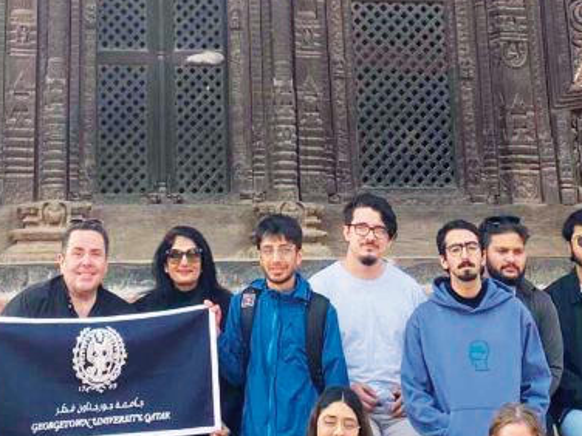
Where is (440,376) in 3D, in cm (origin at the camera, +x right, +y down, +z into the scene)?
(67, 73, 430)

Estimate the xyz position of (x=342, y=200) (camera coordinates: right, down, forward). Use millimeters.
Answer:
(443, -157, 8285)

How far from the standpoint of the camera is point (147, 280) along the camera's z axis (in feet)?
23.3

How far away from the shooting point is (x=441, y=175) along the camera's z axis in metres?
8.69

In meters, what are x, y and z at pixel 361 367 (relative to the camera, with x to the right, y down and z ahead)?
(0.34, 0.73, 4.58)

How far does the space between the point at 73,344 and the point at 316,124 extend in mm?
4366

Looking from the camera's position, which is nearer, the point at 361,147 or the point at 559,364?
the point at 559,364

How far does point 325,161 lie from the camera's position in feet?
27.1

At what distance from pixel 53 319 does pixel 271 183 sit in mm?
3957

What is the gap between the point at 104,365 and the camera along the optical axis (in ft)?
14.2

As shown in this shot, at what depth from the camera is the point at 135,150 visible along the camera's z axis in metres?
8.21

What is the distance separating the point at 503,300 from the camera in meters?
4.46

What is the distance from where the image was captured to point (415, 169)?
8624 mm

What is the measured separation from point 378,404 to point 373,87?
187 inches

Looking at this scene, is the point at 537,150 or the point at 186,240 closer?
the point at 186,240

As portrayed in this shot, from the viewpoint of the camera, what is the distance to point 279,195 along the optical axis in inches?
316

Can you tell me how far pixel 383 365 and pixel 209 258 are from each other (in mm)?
1003

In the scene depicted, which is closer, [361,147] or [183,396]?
[183,396]

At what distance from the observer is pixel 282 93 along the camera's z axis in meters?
8.19

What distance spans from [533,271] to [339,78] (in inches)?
94.7

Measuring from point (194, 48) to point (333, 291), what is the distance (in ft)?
14.4
